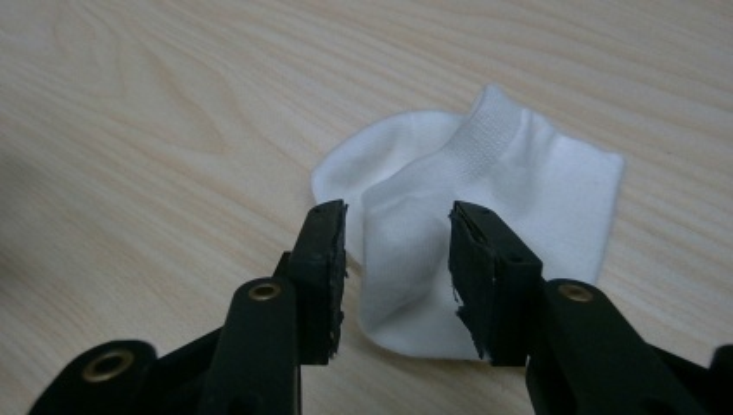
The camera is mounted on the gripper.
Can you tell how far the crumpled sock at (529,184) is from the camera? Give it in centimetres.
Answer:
12.4 centimetres
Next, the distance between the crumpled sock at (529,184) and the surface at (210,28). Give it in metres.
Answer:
0.156 metres
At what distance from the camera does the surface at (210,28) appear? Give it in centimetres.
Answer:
17.4 centimetres
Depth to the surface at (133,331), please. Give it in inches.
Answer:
5.1 inches
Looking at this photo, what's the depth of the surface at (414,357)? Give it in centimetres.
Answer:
12.3 centimetres
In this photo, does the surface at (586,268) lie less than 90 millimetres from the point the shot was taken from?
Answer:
no
